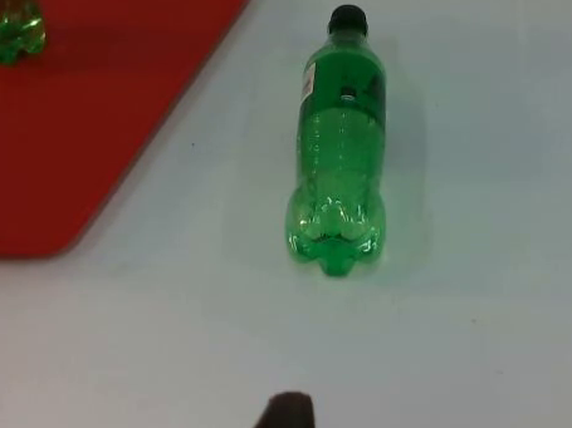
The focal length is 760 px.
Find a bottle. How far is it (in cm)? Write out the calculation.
Location: (337, 214)
Endpoints: (296, 140), (383, 141)
Span in pixels = sqrt((383 - 296)^2 + (141 - 140)^2) = 87 px
Real span: about 5.6 cm
Distance = focal length * real span / span in pixels = 760 * 5.6 / 87 = 48.9 cm
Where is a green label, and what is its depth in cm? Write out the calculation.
Location: (345, 78)
Endpoints: (305, 82), (385, 91)
Span in pixels = sqrt((385 - 305)^2 + (91 - 82)^2) = 81 px
Real span: about 5.5 cm
Distance = focal length * real span / span in pixels = 760 * 5.5 / 81 = 51.6 cm
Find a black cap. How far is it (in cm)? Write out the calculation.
Location: (347, 18)
Endpoints: (331, 19), (366, 20)
Span in pixels = sqrt((366 - 331)^2 + (20 - 19)^2) = 35 px
Real span: about 2.7 cm
Distance = focal length * real span / span in pixels = 760 * 2.7 / 35 = 58.6 cm
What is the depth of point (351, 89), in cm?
50.9
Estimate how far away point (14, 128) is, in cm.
57.0
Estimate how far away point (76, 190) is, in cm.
52.9
